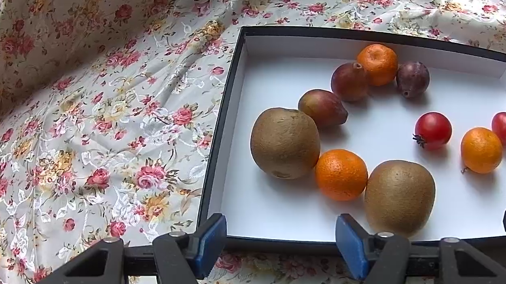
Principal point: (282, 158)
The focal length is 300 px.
What are the camera-frame x, y, z coordinates of the mandarin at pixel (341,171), in millimeters? The axes are x right, y down, z forward.
(41, 16, 209)
